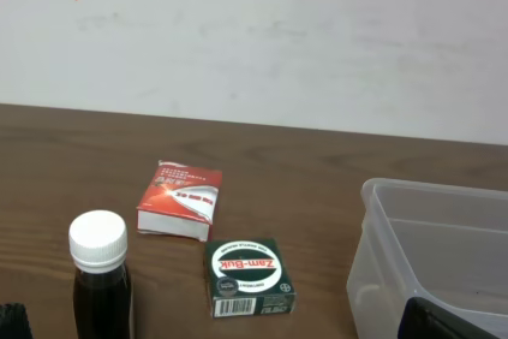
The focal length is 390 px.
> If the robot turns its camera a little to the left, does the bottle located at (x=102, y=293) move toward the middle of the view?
yes
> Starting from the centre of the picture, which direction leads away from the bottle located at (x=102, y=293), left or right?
right
